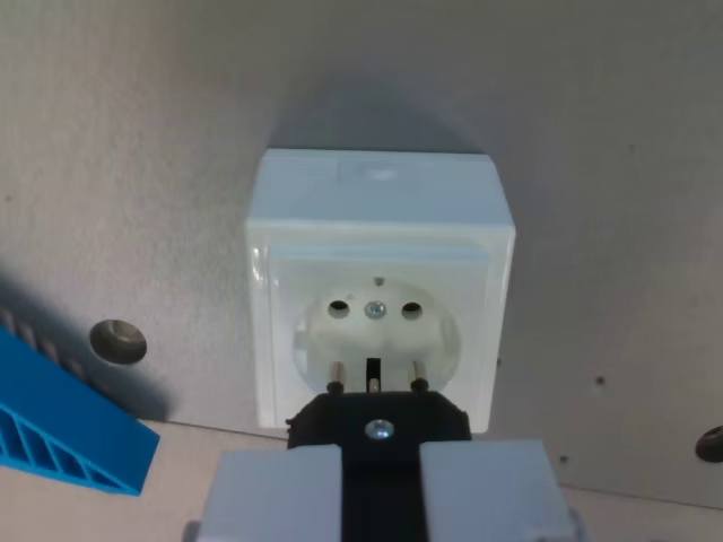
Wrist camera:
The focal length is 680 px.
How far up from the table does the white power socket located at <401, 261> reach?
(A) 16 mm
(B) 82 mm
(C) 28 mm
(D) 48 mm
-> (D)
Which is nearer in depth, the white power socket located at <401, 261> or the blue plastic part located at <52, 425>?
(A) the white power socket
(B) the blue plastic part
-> (A)
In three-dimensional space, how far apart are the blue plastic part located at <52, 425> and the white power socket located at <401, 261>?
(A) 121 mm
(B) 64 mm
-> (A)
